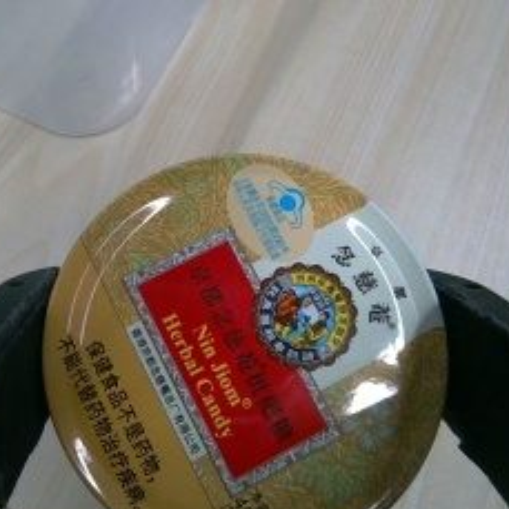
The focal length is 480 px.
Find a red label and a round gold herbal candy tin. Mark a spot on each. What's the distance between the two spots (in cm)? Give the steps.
Red label: at (250, 394), depth ≈ 7.3 cm
Round gold herbal candy tin: at (243, 350), depth ≈ 7.4 cm
Difference in the image plane ≈ 0.7 cm
Depth difference = 7.4 - 7.3 = 0.1 cm
Total distance = √(difference in the image plane² + depth difference²) = √(0.7² + 0.1²) = 0.7 cm
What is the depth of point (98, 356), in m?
0.075
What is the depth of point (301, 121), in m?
0.194
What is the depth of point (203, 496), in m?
0.071
